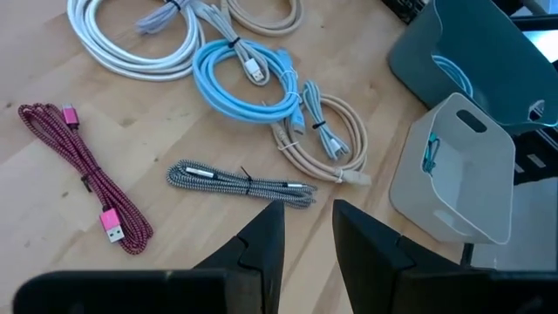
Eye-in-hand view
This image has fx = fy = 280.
[request] What is the lateral distance, with direction, from the gripper tips to the white bin at x=469, y=208 (centimeters)? Round it. Format: JSON Positive means left.
[reply] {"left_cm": -28}
[request] If the end effector travels 49 cm straight along where it's pointed, does it stop short of the white bin at x=469, y=208? Format: JSON
[reply] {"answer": false}
